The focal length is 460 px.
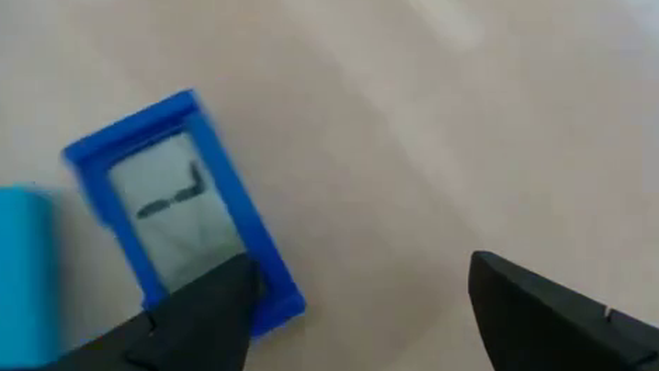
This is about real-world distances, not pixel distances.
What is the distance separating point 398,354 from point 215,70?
95 mm

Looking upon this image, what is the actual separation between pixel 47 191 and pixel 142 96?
0.118 ft

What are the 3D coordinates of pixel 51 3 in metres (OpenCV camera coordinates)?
(-0.079, -0.052, 0.129)

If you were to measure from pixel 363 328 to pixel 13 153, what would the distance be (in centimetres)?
10.5

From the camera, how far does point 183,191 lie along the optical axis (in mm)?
109

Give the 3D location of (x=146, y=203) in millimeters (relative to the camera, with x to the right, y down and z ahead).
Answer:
(-43, 4, 107)

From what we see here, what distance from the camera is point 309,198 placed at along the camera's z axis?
12.8 cm

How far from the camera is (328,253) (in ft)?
0.41

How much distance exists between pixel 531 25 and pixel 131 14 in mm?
122

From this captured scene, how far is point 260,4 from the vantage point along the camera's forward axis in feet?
0.45

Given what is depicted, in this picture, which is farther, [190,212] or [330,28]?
[330,28]

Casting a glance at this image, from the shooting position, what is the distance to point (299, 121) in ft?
0.43

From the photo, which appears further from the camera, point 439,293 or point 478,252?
point 439,293

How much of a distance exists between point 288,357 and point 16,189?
0.08 metres

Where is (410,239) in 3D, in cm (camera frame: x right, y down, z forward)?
(2.3, 1.5, 13.0)

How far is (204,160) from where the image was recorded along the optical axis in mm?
109

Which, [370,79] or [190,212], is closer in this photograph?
[190,212]

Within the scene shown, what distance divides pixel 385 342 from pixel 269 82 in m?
0.08

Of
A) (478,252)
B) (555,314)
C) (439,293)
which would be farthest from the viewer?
(439,293)

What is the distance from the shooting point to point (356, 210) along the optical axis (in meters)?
0.13

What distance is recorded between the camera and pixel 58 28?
12.8cm

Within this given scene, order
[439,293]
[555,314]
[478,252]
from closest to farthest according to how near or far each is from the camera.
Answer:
1. [555,314]
2. [478,252]
3. [439,293]

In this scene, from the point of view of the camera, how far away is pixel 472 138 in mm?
137
